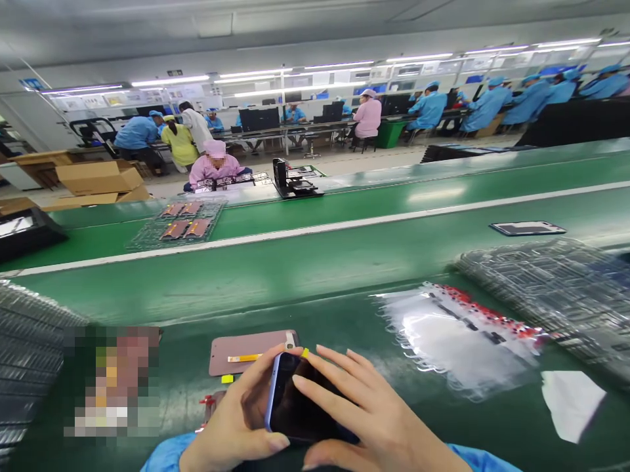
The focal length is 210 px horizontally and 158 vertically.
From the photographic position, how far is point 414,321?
0.45m

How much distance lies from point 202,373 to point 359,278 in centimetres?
41.0

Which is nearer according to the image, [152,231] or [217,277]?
[217,277]

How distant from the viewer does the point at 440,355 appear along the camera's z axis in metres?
0.41

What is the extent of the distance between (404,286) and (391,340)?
161 mm

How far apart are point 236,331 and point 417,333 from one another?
0.34 m

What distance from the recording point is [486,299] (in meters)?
0.55

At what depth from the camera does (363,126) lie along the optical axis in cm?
383.2

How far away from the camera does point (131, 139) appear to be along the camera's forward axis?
269.5 centimetres

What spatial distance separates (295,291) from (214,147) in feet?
5.29

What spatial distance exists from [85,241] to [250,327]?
87.4cm

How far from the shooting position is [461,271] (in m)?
0.59

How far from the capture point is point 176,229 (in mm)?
705

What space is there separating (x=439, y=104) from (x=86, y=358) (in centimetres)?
535.3

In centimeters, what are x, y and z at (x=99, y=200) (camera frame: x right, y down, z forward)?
(-187.1, -42.5, 143.9)

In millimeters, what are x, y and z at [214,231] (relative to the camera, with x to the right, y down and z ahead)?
(-381, -25, 720)

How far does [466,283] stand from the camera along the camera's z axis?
0.57m

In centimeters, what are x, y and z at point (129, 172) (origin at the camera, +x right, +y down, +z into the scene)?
(-169.6, -78.8, 158.0)

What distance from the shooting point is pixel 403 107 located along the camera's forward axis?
4.17 meters
